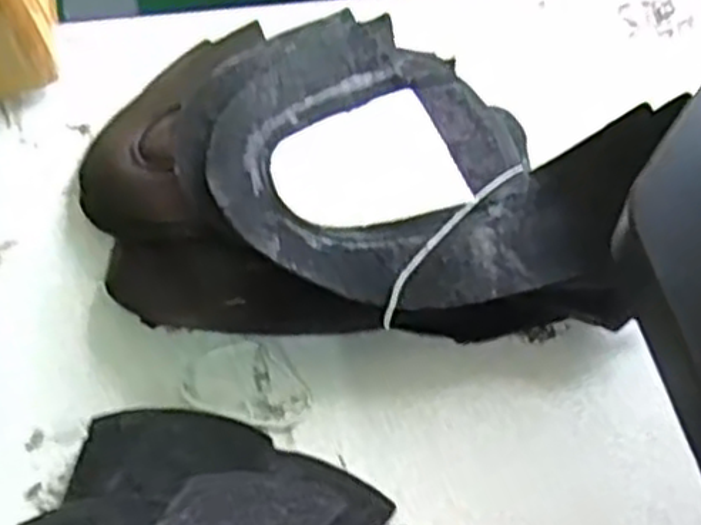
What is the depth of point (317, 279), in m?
0.433
